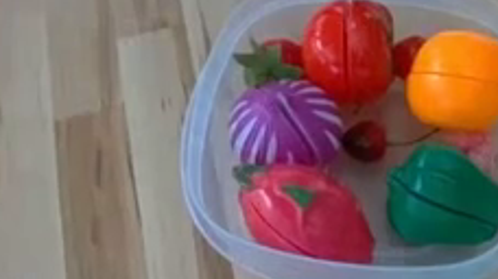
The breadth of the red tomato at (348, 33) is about 1.7 inches.
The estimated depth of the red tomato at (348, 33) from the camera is 13.9 inches.
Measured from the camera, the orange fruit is 13.3 inches away.
